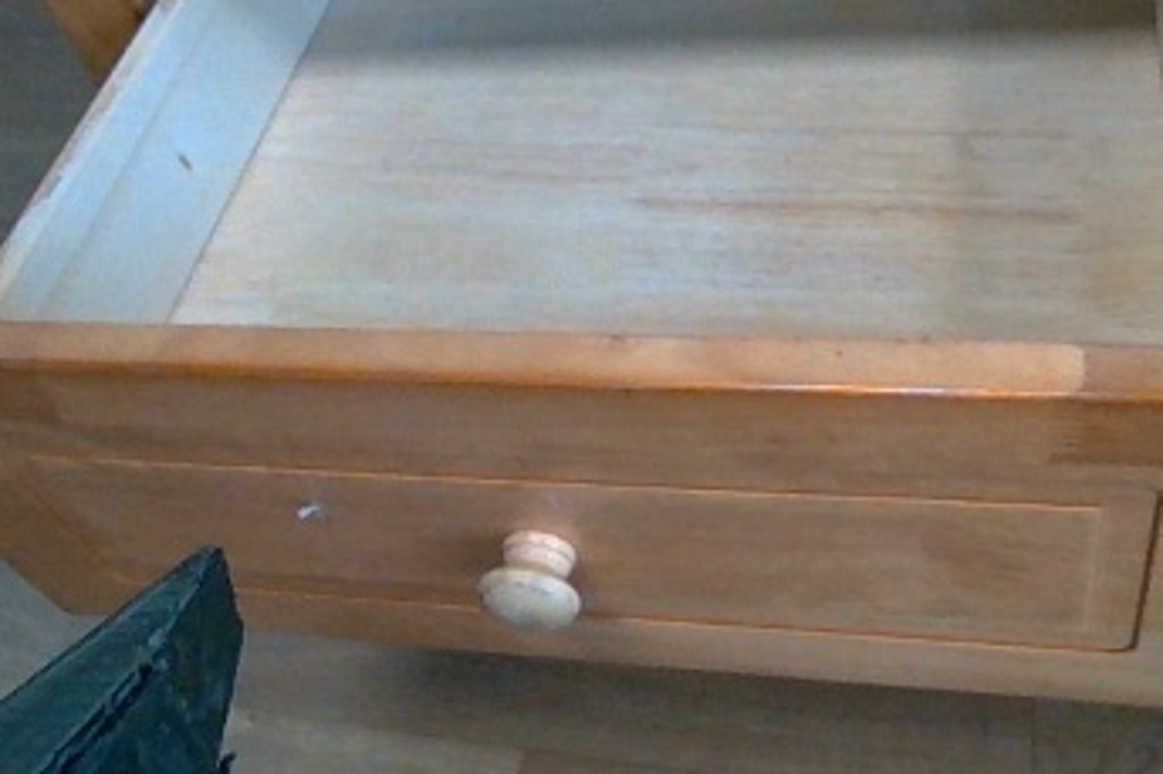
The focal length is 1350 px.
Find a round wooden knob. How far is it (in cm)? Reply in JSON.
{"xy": [529, 593], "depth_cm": 32.6}
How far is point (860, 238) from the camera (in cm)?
43.6
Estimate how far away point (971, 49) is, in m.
0.481
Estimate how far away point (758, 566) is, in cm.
33.2
